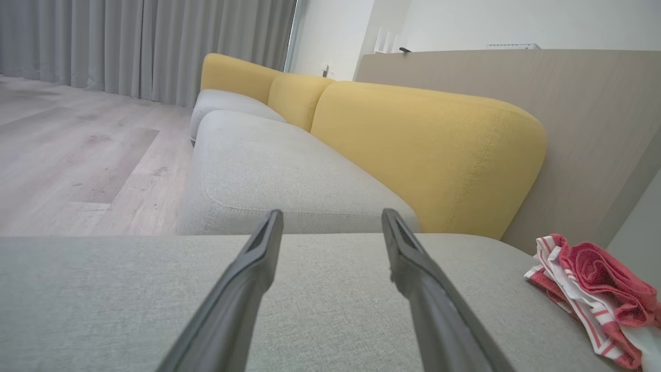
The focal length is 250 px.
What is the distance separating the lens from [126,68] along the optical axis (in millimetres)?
2611

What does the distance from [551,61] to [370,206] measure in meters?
0.731

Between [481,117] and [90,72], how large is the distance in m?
3.596

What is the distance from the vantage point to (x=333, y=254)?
0.316 meters

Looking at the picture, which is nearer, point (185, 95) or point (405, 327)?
point (405, 327)

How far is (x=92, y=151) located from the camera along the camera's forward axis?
1241mm

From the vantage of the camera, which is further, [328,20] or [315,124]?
[328,20]

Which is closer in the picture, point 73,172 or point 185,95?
point 73,172

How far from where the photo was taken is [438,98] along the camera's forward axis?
0.780 metres

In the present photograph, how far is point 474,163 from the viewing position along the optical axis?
0.630 meters

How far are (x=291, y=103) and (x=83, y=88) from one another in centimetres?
243.6

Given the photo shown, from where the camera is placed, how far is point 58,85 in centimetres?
236.3

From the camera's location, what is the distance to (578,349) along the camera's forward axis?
0.838 feet

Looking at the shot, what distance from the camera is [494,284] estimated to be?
1.114 feet

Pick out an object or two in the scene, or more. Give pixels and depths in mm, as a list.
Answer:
- beige panel (583, 129): 651 mm
- garment (594, 279): 296 mm

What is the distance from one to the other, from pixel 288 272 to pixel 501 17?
152.0 centimetres

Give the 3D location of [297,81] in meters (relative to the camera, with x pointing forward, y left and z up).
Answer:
(1.815, 0.234, 0.836)

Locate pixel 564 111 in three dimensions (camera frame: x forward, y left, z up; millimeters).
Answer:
(694, -672, 246)
